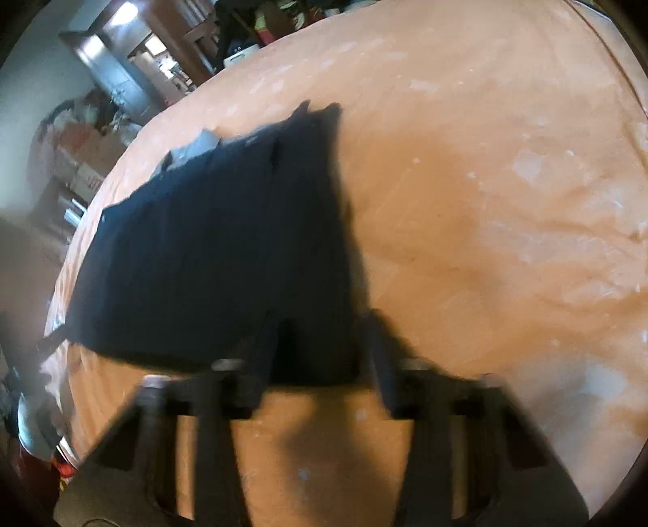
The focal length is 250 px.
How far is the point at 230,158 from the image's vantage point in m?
0.247

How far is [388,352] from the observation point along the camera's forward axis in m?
0.083

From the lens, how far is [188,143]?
0.431 meters

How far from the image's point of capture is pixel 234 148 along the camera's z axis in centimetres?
25.6

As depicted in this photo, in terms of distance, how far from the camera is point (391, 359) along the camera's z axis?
0.080 meters

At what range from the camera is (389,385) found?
7.0cm

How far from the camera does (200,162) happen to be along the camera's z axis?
273 millimetres

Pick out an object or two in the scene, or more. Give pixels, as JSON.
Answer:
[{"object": "garment", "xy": [218, 251]}]
